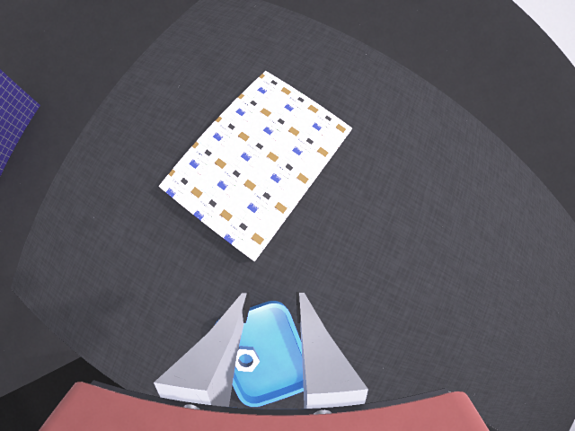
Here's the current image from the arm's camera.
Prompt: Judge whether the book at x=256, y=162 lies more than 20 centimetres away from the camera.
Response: Yep

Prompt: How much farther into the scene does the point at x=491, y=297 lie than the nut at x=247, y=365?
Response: That's about 7.6 centimetres.

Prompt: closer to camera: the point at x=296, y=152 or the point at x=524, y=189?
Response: The closer one is the point at x=296, y=152.

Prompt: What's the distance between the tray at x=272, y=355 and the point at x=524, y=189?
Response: I'd say 64.1 centimetres.

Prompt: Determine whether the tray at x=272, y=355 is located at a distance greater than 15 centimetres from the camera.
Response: Yep

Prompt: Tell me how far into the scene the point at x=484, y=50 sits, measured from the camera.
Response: Around 149.7 centimetres.

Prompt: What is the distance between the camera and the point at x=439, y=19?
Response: 147.7 centimetres or so.

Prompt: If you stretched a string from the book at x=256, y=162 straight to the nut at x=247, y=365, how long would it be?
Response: I get 27.8 centimetres.

